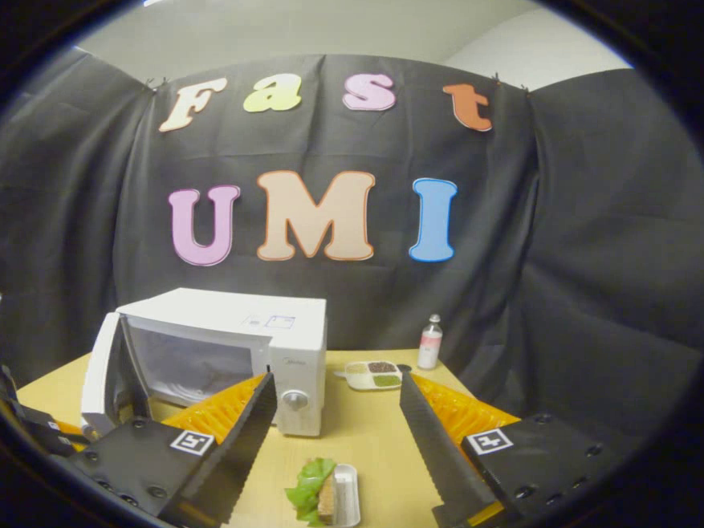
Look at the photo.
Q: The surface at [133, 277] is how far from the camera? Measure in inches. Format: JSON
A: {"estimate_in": 28.1}
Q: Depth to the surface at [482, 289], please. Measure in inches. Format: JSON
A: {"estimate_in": 35.9}
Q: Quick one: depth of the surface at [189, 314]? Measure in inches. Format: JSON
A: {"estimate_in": 17.1}
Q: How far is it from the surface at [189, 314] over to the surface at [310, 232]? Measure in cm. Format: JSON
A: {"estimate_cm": 52.8}
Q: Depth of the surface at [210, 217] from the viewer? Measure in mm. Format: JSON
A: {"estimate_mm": 825}
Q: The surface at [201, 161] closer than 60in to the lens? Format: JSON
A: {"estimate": true}
